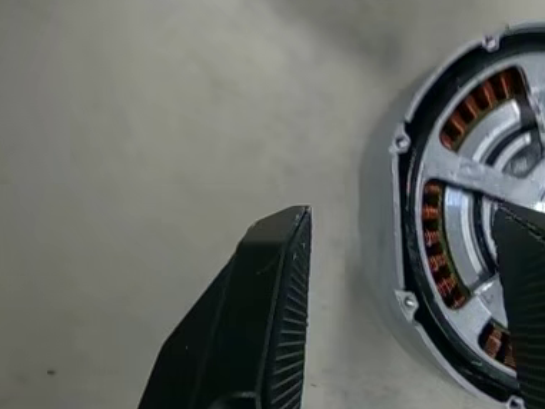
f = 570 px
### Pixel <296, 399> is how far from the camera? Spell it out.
Eight centimetres

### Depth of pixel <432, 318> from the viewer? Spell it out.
Twelve centimetres

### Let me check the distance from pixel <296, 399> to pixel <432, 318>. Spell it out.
Five centimetres

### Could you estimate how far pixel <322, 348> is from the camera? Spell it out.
Fourteen centimetres

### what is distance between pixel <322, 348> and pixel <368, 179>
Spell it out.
Four centimetres

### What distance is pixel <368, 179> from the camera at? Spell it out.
Fourteen centimetres

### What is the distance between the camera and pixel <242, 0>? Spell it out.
Fourteen centimetres

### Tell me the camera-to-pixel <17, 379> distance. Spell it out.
Thirteen centimetres

